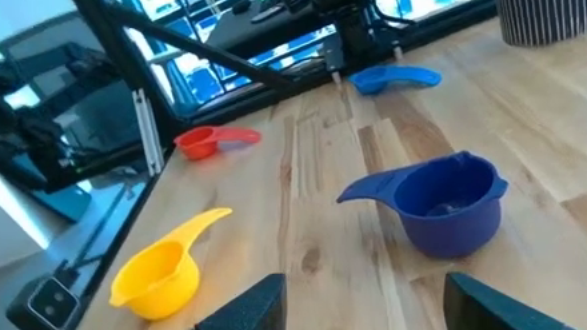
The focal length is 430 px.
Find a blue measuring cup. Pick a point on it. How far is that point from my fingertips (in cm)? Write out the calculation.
Where the fingertips would meet: pixel (371, 290), depth ≈ 10.9 cm
Blue measuring cup: pixel (444, 193), depth ≈ 34.6 cm
Ahead = object depth − fingertip depth = 34.6 − 10.9 = 23.7 cm
Right of the fingertips ≈ 8.2 cm
Down from the fingertips ≈ -3.7 cm
Distance = √(ahead² + right² + down²) = √(23.7² + 8.2² + (-3.7)²) = 25.3 cm
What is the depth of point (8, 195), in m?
2.842
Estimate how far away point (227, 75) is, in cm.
82.4
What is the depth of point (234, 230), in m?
0.463
